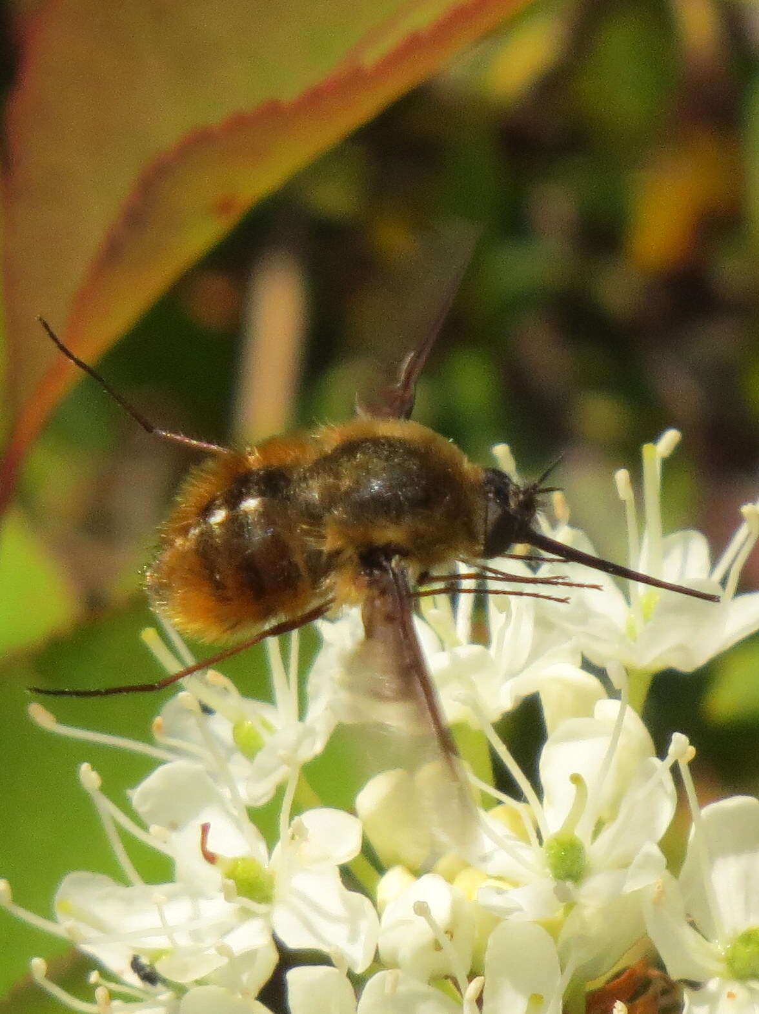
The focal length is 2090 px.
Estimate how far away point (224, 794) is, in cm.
6.2
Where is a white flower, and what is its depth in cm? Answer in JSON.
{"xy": [585, 836], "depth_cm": 5.8}
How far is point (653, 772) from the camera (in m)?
0.058
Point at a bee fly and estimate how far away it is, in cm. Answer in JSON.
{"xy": [343, 543], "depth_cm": 5.6}
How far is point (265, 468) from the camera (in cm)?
5.9
